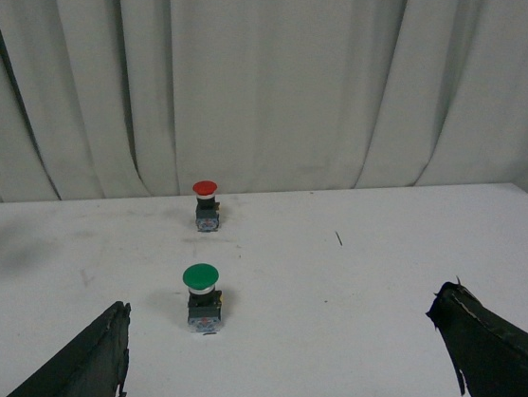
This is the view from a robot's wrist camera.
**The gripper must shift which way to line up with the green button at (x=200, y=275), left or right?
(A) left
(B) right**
(A)

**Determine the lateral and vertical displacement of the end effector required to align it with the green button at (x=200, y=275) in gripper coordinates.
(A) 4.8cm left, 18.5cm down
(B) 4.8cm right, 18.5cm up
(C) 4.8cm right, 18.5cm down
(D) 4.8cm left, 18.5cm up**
(A)

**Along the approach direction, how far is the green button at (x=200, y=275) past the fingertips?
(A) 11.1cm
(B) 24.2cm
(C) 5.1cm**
(B)

